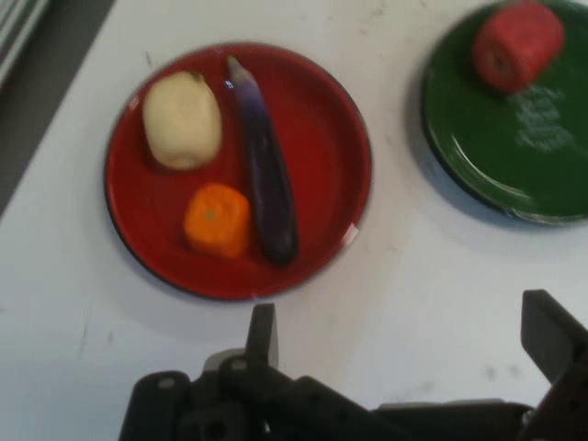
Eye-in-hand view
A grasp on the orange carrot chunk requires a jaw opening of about 6 centimeters.
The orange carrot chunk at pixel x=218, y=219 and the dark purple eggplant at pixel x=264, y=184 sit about 5 centimeters from each other.
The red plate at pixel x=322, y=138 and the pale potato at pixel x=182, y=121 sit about 13 centimeters from each other.
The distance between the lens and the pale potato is 48 centimeters.
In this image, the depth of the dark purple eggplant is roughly 50 centimeters.
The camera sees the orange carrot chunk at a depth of 48 centimeters.
